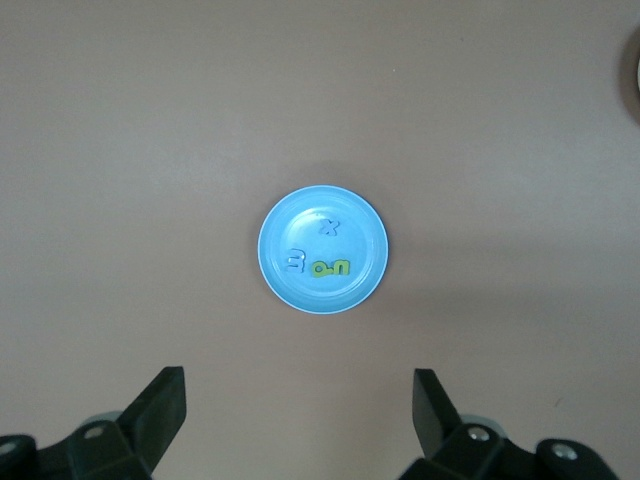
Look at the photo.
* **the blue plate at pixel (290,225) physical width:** 202 mm
